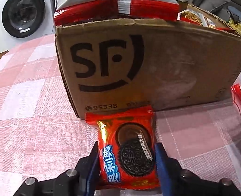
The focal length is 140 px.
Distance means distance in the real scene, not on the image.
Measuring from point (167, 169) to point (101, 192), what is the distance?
0.062 meters

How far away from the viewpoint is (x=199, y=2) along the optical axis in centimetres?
154.7

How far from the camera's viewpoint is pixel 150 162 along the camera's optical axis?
0.097 metres

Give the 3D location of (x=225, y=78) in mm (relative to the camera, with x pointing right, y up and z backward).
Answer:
(124, 26, -137)

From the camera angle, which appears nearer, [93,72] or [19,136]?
[93,72]

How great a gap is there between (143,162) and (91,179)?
41 mm

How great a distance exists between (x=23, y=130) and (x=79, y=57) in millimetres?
127

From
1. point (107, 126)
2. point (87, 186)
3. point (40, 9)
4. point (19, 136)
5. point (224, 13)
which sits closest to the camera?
point (87, 186)

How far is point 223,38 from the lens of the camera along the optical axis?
0.098 m

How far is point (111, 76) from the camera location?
4.57 inches

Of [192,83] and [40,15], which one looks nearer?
[192,83]

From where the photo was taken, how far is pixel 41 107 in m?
0.178

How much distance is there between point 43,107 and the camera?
178 mm

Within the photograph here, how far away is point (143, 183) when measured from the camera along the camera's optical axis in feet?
0.299

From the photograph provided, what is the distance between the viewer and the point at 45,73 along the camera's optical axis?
235 millimetres

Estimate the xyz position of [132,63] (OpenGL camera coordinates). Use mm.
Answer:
(9, 27, -109)

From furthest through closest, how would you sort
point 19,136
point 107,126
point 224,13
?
point 224,13 → point 19,136 → point 107,126

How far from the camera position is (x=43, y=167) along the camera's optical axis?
0.391ft

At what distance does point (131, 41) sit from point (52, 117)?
0.132m

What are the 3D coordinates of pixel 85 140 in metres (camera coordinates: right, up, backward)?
(-0.038, -0.044, -0.144)

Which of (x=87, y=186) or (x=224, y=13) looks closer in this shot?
(x=87, y=186)

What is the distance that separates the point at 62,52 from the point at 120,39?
0.042 m

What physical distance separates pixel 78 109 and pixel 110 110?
33 mm
